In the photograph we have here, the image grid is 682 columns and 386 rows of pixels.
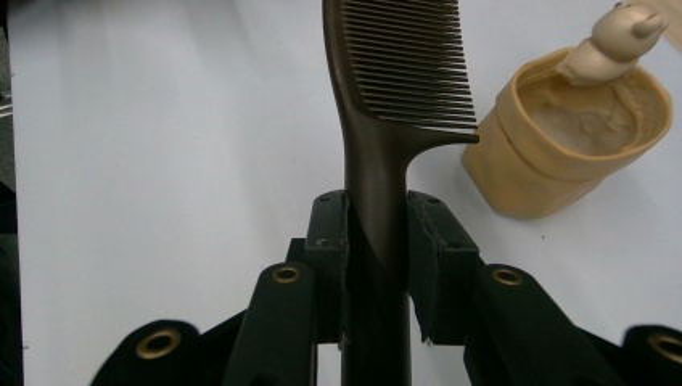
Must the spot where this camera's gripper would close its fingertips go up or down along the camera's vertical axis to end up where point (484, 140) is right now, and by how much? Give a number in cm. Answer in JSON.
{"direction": "up", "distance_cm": 3.7}

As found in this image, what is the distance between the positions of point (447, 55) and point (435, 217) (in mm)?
49

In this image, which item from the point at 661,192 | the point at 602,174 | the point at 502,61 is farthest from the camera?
the point at 502,61

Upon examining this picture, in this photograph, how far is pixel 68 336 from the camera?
0.190 metres

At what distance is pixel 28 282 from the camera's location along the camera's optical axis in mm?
201

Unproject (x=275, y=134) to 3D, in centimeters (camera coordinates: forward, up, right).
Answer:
(24.6, 4.1, -4.5)

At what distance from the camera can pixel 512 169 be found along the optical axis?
0.186 metres

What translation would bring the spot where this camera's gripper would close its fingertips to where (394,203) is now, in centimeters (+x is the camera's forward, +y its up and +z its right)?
(-2.6, 0.4, 0.5)

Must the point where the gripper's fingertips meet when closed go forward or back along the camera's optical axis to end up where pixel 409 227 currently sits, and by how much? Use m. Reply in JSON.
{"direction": "back", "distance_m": 0.026}

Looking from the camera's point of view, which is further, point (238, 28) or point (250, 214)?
point (238, 28)

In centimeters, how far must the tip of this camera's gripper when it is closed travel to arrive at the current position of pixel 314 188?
12.0

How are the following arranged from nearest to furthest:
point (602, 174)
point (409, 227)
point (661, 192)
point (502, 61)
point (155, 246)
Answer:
1. point (409, 227)
2. point (602, 174)
3. point (155, 246)
4. point (661, 192)
5. point (502, 61)

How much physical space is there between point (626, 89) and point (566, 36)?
139 millimetres

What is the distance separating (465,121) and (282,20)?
9.84 inches

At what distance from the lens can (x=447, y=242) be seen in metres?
0.070

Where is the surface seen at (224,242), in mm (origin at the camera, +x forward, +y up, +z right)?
(214, -30, -71)

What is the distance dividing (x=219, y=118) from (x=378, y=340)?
0.215m

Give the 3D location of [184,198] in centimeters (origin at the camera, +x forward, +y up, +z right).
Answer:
(22.5, -0.4, -10.1)

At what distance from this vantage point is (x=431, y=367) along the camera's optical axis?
0.186m

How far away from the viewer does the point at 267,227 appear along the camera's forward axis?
21.8 cm

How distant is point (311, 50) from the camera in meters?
0.280

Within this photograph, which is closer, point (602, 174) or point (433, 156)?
point (602, 174)

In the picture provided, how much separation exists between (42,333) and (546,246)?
295 millimetres

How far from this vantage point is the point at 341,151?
241 millimetres

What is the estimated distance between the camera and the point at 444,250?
0.224ft

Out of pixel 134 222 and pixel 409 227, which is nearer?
pixel 409 227

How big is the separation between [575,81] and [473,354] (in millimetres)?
175
